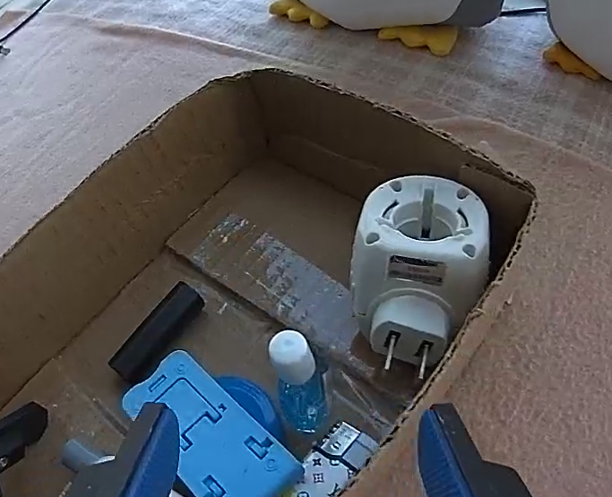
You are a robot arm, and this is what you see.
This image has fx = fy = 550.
Can you measure the small blue bottle seen at (297, 381) to the point at (362, 263)?

~1.9 inches.

I'd like to know how much farther the point at (449, 7) is than the open cardboard box seen at (476, 327) from where the camera is.

~6.8 inches.

From this vantage point, how far off is the blue phone stand seen at (210, 444)?

~7.7 inches.

does the point at (305, 291) sit closer to the lens than the point at (4, 443) does

No.

Which one is closer to the lens, the point at (431, 132) or the small blue bottle seen at (297, 381), in this image?

The small blue bottle seen at (297, 381).

distance camera the point at (481, 125)

~12.1 inches.

Report the depth difference of the point at (314, 255) with respect to the point at (362, 263).

~2.4 inches.

how far between the point at (449, 7) and the blue phone stand seen at (210, 444)

~12.2 inches.

